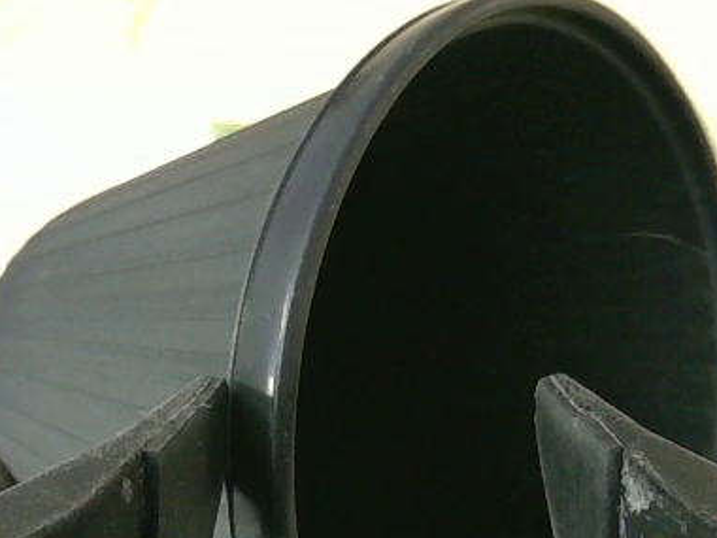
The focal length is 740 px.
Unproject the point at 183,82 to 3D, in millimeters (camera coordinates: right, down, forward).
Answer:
(-120, -128, 522)

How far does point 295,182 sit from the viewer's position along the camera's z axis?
0.150 meters

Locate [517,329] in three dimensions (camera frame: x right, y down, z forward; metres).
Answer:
(0.065, 0.025, 0.300)

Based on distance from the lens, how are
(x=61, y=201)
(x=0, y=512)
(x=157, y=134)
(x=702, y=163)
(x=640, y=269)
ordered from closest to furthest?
(x=0, y=512) < (x=702, y=163) < (x=640, y=269) < (x=157, y=134) < (x=61, y=201)

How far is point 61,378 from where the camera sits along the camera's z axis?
25.4cm

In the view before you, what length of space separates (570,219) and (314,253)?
17.1cm

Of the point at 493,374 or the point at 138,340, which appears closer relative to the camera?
the point at 138,340

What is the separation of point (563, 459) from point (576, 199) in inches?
6.77

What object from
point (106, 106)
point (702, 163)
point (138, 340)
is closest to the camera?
point (138, 340)

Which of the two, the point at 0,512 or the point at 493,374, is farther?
the point at 493,374

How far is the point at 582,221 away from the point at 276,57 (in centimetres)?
24.9

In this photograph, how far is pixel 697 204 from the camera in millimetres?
268

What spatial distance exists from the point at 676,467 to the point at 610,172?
0.195 m

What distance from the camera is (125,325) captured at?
21.6 cm

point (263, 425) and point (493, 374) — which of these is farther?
point (493, 374)

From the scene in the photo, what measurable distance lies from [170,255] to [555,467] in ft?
0.386

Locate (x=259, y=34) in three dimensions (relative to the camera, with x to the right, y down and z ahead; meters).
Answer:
(-0.061, -0.144, 0.468)

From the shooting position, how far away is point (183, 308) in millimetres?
186

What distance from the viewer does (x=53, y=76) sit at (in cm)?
63.9

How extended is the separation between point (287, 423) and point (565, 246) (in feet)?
0.602

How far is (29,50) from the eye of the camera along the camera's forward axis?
0.662 metres

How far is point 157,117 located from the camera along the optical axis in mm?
546

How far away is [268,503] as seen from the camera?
0.440 feet
